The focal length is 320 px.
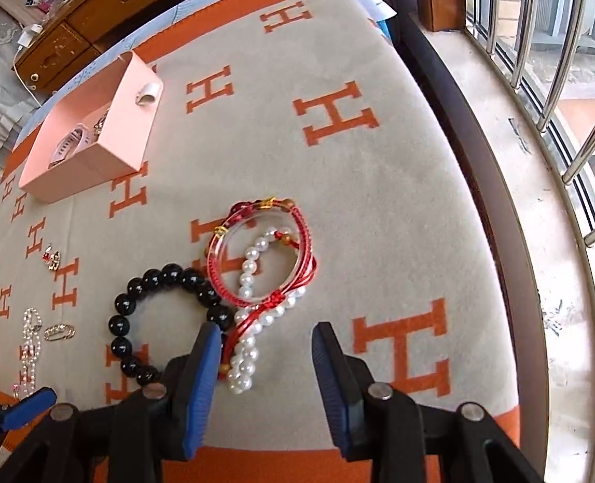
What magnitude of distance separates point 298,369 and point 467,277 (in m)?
0.094

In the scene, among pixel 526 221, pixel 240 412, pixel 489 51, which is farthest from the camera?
pixel 489 51

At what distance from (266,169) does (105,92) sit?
0.257 metres

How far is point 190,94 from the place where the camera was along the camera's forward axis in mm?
250

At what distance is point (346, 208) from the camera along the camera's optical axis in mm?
169

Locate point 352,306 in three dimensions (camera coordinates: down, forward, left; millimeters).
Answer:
(31, 151, -27)

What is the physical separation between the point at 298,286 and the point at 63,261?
23.9 cm

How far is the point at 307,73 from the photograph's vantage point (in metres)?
0.212

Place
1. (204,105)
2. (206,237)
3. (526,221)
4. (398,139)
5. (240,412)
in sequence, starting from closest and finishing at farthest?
(240,412)
(398,139)
(206,237)
(204,105)
(526,221)

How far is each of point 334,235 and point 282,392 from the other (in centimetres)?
8.5

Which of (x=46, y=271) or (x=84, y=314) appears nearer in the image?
(x=84, y=314)

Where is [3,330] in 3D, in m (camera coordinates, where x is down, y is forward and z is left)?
(0.112, 0.256, 0.363)

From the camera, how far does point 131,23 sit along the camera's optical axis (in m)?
0.770

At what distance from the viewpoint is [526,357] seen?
1.548ft

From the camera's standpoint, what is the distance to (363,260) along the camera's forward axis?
0.513ft

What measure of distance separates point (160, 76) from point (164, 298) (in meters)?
0.242

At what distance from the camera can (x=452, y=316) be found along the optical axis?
0.438 ft

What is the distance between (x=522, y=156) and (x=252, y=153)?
55.1cm

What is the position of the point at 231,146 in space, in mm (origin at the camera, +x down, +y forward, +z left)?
(-67, 211, 45)

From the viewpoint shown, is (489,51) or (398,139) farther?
(489,51)

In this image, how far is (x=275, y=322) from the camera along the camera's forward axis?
16.0cm

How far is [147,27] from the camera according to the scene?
1.218ft

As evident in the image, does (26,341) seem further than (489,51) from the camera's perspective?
No
